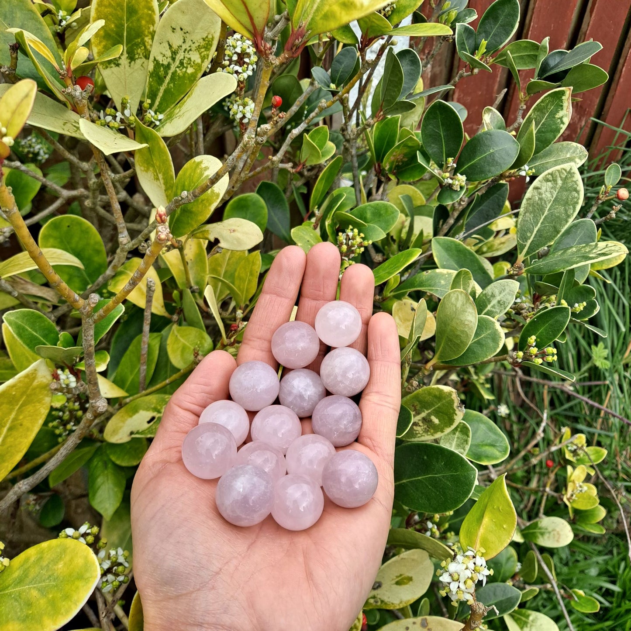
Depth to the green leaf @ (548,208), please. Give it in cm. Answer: 35.2 cm
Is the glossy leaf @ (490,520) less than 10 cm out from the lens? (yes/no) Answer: no
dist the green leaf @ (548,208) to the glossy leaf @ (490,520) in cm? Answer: 15.4 cm
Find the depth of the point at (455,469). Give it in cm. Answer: 31.6 cm
